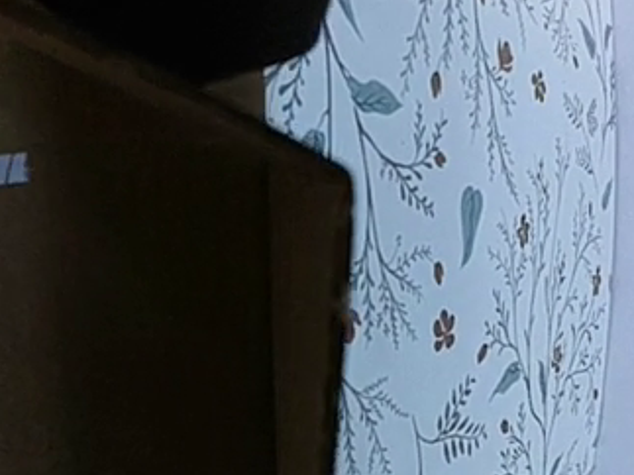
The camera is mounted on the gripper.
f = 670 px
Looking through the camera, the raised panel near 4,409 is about 91mm away.
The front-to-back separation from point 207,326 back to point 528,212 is 210mm.
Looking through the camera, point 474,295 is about 270mm away.
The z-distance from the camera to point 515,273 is 300mm.
